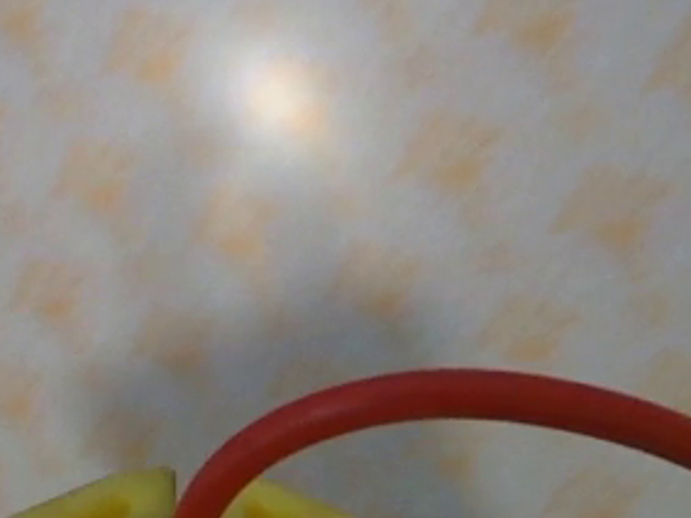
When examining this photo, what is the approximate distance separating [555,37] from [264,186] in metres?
0.188

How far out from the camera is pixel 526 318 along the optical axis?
600 mm

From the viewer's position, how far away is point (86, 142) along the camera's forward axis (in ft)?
1.940

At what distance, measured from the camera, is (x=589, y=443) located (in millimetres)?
628

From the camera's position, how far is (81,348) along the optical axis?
2.145 ft

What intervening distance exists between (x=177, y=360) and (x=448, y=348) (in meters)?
0.179

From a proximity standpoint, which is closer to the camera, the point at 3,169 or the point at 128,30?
the point at 128,30

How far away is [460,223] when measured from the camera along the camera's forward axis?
58.0cm

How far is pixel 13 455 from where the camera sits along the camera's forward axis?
70.1 cm

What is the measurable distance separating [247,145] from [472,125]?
0.133 metres

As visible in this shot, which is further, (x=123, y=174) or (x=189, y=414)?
(x=189, y=414)

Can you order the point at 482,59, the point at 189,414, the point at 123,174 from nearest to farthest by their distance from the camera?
the point at 482,59 → the point at 123,174 → the point at 189,414

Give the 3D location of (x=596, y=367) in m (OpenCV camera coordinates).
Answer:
(0.146, 0.063, 0.606)

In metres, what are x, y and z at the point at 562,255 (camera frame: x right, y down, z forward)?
(0.123, -0.004, 0.580)

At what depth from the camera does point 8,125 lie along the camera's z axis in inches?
23.36

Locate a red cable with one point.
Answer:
(577, 411)

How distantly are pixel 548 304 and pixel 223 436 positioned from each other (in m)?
0.235

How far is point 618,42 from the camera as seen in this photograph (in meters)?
0.527
